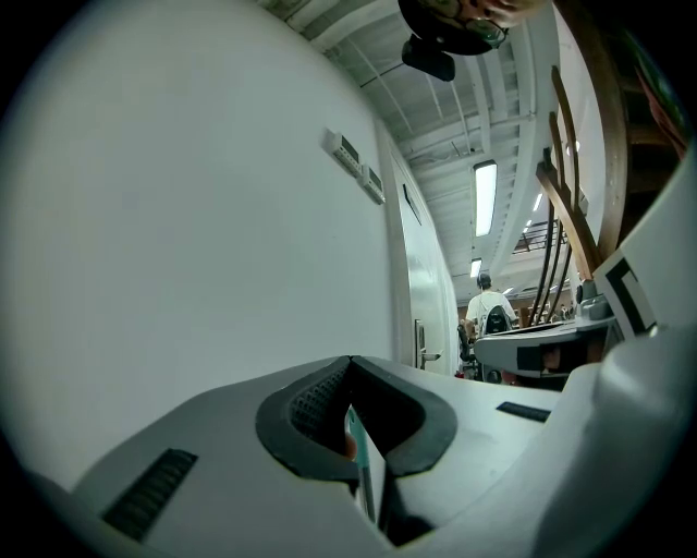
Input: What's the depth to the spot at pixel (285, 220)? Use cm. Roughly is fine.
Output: 18 centimeters
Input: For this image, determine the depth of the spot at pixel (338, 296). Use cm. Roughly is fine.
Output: 23 centimeters
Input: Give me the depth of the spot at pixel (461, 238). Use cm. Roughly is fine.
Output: 233 centimeters
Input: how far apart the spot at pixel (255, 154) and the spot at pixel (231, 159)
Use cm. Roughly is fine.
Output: 3 centimeters
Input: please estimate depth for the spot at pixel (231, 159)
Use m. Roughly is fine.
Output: 0.13 meters
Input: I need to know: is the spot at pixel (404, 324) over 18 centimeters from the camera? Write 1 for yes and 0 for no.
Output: 1
